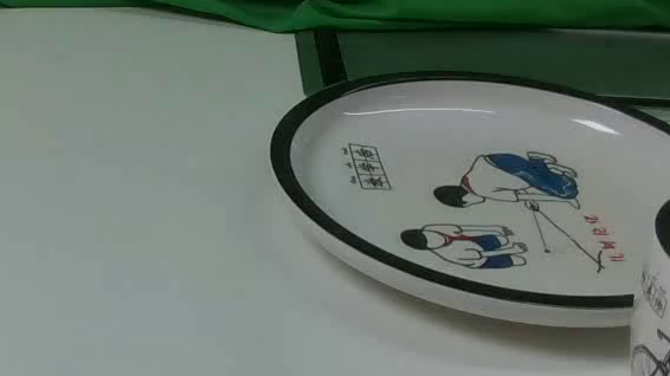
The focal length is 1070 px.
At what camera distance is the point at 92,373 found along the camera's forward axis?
0.339m

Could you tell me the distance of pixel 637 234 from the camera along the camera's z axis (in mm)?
450

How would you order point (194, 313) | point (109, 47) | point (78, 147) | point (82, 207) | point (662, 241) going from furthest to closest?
point (109, 47) → point (78, 147) → point (82, 207) → point (194, 313) → point (662, 241)

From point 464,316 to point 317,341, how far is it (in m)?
0.058

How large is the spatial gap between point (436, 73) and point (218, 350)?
0.213 metres

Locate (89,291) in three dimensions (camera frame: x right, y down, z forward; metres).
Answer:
(-0.088, 0.037, 0.378)

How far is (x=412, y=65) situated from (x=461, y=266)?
19.5 centimetres

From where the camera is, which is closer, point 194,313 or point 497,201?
point 194,313

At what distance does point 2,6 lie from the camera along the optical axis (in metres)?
0.602

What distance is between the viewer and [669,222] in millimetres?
313

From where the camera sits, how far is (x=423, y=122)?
508mm

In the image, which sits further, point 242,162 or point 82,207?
point 242,162

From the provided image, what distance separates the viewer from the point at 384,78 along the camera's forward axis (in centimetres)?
51.3

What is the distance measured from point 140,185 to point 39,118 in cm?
7.7

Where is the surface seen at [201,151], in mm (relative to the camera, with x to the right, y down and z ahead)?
(-60, -17, 482)

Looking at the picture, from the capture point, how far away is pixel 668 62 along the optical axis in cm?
62.3

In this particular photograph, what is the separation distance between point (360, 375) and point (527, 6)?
33.4cm

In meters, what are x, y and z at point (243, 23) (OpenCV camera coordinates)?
(-0.052, -0.094, 0.617)

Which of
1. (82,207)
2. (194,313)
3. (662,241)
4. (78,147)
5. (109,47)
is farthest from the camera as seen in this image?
(109,47)

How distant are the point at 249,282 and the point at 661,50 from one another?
33.9 cm

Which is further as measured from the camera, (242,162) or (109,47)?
(109,47)

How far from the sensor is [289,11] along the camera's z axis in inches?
24.37

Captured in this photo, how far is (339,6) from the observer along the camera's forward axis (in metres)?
0.618
